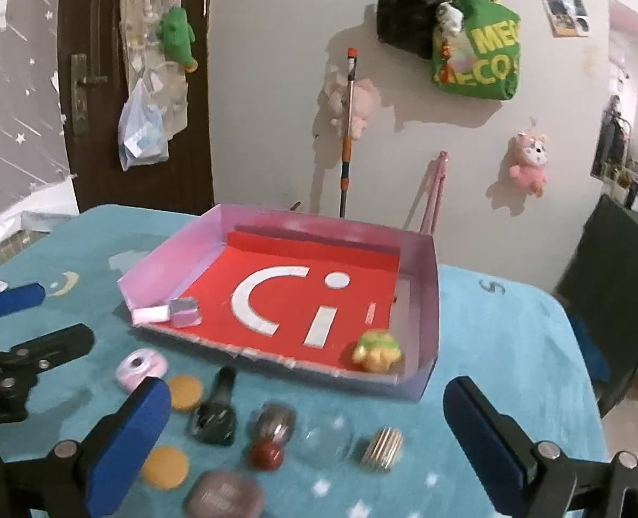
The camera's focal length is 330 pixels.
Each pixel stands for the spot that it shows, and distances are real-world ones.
A straight line from the spot at pixel column 267, row 0 to the spot at pixel column 444, row 192 would be 1118 millimeters long.
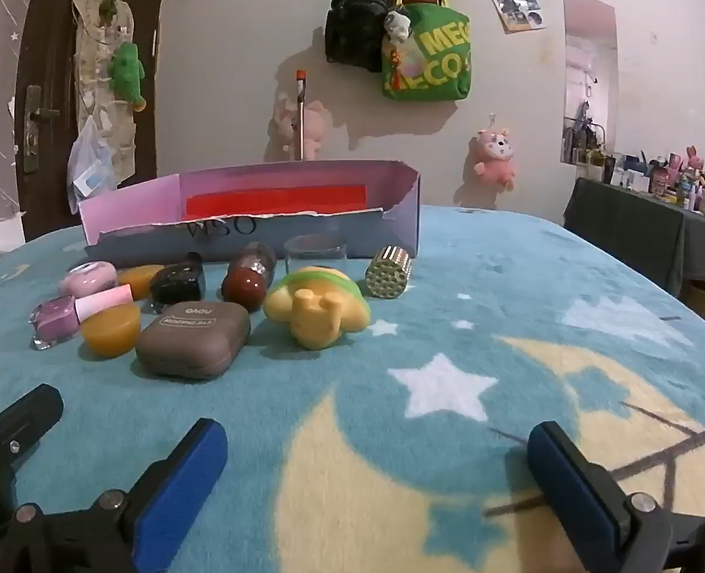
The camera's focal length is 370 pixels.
A straight line from the spot at pixel column 392, row 389 to the spot at pixel column 174, row 137 would be 1610 millimeters long.
